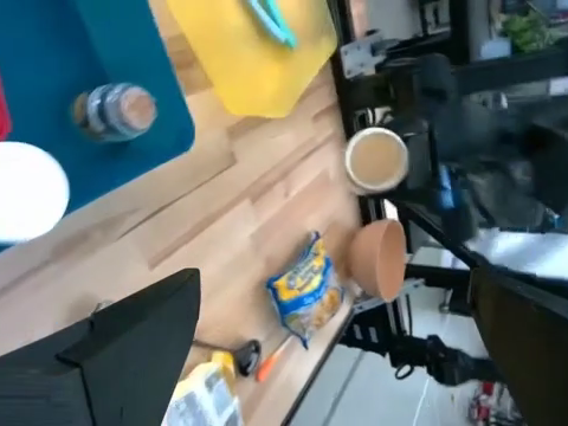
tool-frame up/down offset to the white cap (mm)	up 8
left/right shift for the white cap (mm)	left 140
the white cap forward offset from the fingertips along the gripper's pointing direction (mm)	63
